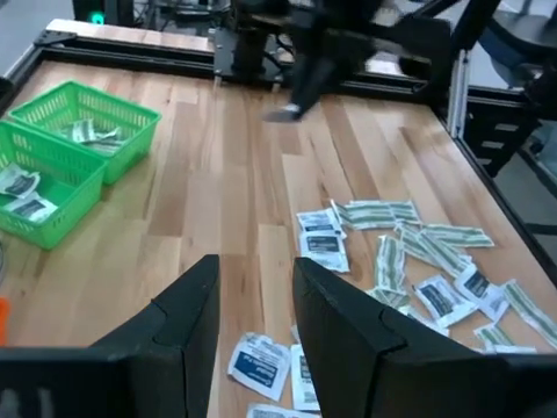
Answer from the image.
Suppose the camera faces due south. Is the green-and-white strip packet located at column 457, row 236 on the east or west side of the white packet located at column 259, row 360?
West
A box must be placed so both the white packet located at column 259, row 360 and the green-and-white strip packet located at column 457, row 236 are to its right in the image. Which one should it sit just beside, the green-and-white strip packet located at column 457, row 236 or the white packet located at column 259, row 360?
The white packet
